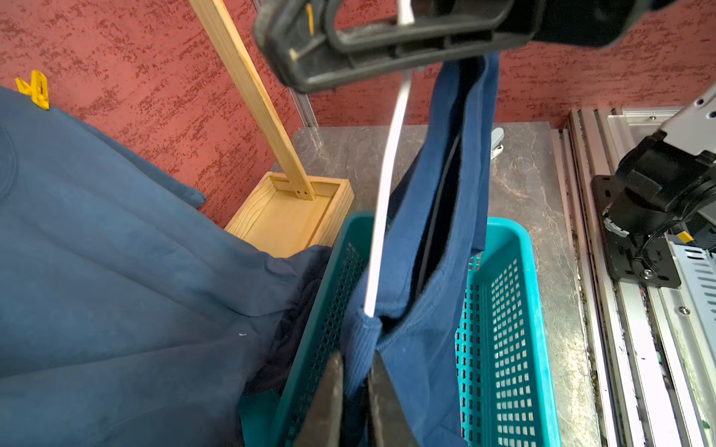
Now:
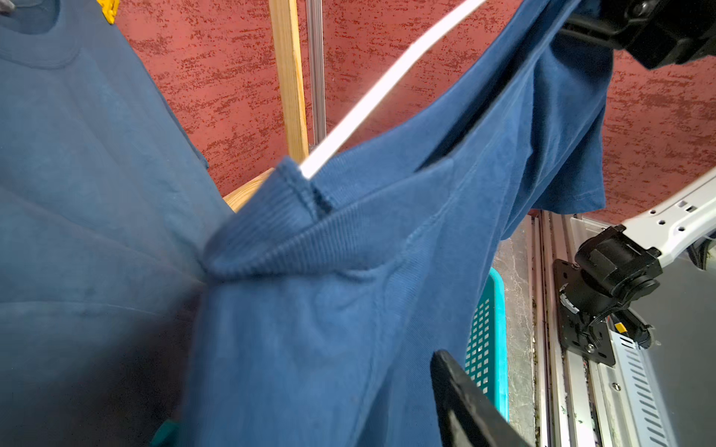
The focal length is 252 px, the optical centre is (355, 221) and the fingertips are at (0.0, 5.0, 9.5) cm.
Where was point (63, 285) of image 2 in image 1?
[74, 428]
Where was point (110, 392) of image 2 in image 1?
out of view
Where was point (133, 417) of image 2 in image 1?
out of view
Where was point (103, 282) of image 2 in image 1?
[112, 406]
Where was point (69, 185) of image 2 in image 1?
[51, 322]
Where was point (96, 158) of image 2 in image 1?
[72, 275]
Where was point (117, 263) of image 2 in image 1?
[119, 382]
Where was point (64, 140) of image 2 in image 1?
[31, 280]
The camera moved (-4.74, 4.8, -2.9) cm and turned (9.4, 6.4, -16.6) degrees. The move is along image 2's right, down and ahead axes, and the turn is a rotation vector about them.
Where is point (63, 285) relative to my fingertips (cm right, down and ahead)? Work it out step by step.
Match in image 1: (74, 428)
Lens distortion: small
Without the rotation = (74, 428) rotated by (-9.4, -6.4, 16.6) degrees = (-129, 424)
Disparity in x = -129 - 63 = -192 px
Pixels from centre = -129 - 355 = -484 px
Depth = (focal length * move right - pixels from centre * move ahead) / disparity = (252 * (-4.74) - (-484) * (-2.9)) / (-192) = (-1194.48 - 1403.6) / (-192) = -2598.08 / (-192) = 13.5 cm
Right of the camera: about -15.7 cm
Down from the camera: about 3.2 cm
From the fingertips = (right, down, depth) - fingertips = (-15.7, 3.2, 13.5) - (0.0, 5.0, 9.5) = (-15.7, -1.8, 4.0) cm
Between the fingers? no
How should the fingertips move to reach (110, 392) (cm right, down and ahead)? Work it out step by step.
Match in image 1: out of view, so can't triangulate
Depth by eye: about 16.9 cm
Right of the camera: about -16.5 cm
Down from the camera: about 10.8 cm
From the fingertips = (right, down, depth) - fingertips = (-16.5, 10.8, 16.9) - (0.0, 5.0, 9.5) = (-16.5, 5.8, 7.4) cm
Between the fingers? no
